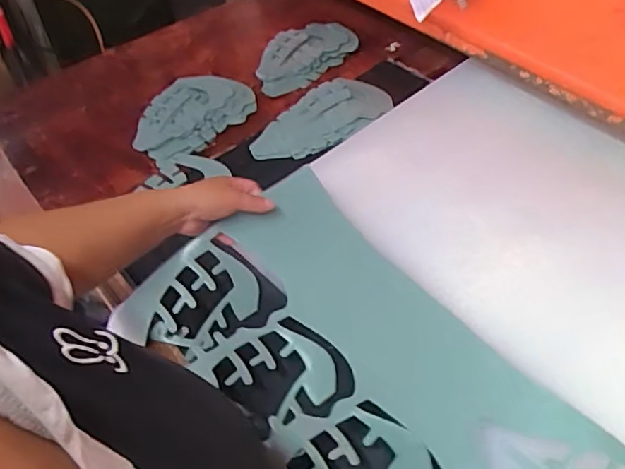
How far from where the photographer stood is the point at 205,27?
1.16 metres

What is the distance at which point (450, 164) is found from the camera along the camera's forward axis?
747 millimetres

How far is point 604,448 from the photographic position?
1.548 feet

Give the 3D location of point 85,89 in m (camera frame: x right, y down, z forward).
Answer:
(-0.406, -0.259, 1.008)

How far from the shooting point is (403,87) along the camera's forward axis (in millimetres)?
933

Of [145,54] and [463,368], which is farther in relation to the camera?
[145,54]

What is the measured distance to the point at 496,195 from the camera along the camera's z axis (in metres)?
0.71

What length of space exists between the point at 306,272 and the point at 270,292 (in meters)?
0.05

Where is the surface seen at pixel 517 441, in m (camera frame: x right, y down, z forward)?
(0.188, 0.190, 0.516)

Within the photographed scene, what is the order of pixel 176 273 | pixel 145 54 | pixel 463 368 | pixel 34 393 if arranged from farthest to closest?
pixel 145 54 → pixel 176 273 → pixel 463 368 → pixel 34 393

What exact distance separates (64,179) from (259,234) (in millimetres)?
375

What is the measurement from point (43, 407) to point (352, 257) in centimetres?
45.5

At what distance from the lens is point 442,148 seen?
0.77 m

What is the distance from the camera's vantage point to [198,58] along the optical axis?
42.99 inches

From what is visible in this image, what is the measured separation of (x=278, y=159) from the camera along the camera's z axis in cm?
84.1

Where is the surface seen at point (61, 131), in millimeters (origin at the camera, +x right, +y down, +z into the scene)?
(-415, -170, 931)

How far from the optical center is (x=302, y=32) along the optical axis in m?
1.07

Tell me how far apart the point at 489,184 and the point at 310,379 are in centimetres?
33.7

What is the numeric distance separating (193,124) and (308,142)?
0.617 feet

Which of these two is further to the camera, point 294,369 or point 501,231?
point 501,231

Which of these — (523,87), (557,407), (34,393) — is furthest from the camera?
(523,87)

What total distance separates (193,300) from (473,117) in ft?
1.50

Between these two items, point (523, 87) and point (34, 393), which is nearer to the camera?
point (34, 393)
